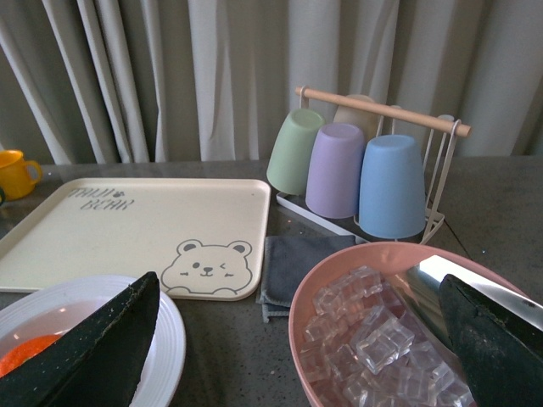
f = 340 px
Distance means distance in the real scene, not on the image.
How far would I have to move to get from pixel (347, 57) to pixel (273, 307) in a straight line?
445 millimeters.
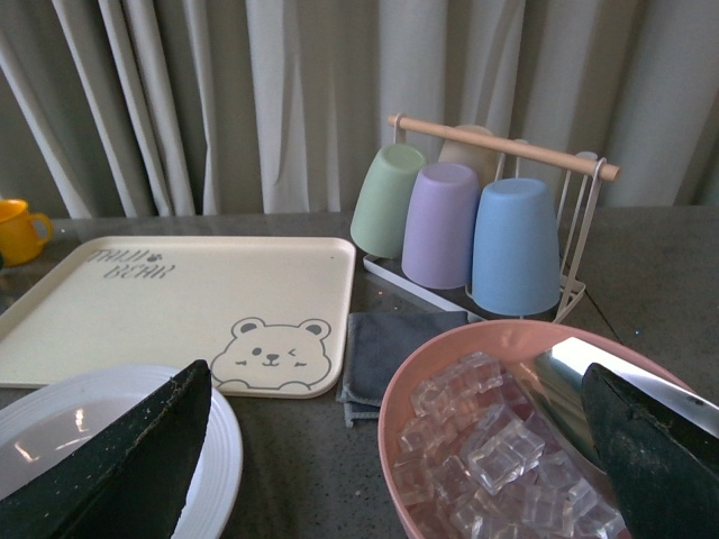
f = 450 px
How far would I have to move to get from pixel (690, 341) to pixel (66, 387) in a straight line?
575 millimeters.
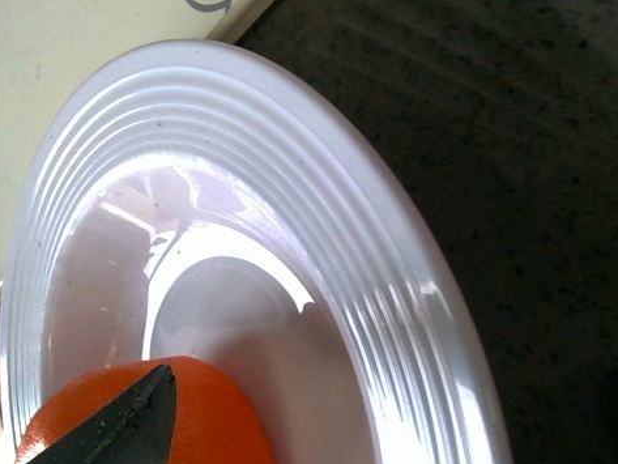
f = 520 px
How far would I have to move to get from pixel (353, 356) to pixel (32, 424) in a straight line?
95 millimeters.
